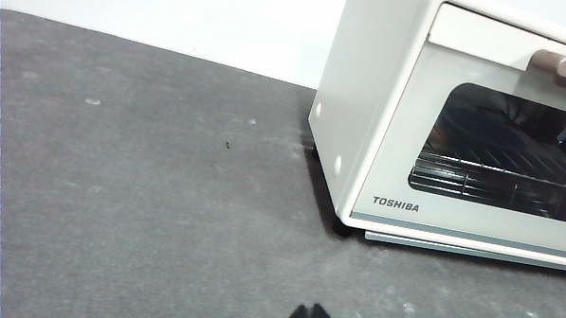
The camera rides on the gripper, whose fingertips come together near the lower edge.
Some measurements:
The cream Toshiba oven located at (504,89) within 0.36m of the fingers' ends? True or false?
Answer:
True.
